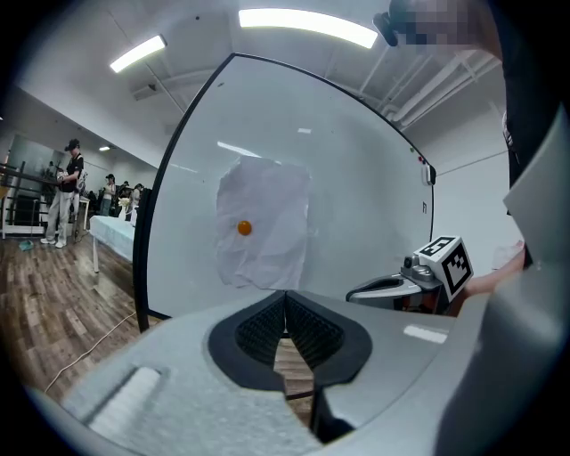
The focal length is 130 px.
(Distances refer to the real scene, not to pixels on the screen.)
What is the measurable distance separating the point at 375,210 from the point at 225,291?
1.691ft

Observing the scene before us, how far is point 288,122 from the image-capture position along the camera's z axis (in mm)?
329

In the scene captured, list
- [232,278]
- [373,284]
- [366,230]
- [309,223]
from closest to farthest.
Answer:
[373,284]
[232,278]
[309,223]
[366,230]

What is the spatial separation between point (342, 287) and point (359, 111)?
659 millimetres

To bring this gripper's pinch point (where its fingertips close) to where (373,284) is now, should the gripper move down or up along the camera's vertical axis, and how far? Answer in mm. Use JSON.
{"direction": "down", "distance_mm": 42}

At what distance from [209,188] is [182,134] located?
18.2 centimetres

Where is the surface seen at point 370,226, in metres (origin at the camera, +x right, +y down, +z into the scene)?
(0.287, 0.002, 0.403)

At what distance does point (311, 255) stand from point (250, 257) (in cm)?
15.7

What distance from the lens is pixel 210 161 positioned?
0.284m

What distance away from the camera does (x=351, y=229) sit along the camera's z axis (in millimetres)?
381

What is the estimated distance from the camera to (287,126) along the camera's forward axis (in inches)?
12.94

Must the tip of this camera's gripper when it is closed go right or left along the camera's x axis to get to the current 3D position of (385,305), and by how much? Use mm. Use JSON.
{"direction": "right", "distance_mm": 130}

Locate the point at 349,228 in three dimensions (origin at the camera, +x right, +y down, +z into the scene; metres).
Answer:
(0.194, 0.007, 0.380)

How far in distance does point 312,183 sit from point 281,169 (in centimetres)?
9.9

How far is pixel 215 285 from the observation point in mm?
290

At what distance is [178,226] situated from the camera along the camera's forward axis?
0.880ft

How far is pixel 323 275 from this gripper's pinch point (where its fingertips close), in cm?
28.4

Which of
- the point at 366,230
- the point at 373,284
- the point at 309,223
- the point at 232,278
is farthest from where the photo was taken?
the point at 366,230

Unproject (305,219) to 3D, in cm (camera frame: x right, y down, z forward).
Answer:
(4.7, -1.5, 30.8)

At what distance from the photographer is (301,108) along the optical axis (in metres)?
0.339

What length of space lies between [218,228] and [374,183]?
0.503m

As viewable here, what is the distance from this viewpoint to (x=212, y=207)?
0.942ft

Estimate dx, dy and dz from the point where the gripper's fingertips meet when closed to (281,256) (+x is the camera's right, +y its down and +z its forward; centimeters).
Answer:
(-1.4, 1.7, 19.9)

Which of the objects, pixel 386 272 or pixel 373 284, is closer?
pixel 373 284

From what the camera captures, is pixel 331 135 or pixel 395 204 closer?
pixel 331 135

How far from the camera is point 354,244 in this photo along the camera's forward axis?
0.385 meters

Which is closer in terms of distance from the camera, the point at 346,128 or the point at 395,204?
the point at 346,128
